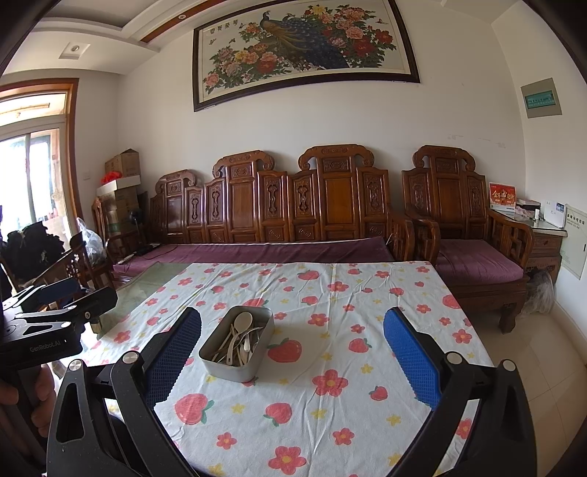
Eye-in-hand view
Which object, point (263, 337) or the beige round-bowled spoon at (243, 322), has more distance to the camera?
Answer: the beige round-bowled spoon at (243, 322)
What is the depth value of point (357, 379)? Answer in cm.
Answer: about 38.0 centimeters
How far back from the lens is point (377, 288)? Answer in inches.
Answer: about 27.2 inches
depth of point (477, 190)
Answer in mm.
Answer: about 1187 millimeters
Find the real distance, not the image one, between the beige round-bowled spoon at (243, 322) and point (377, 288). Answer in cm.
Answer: about 43.0 centimeters
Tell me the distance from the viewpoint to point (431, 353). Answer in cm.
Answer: about 7.2 centimeters
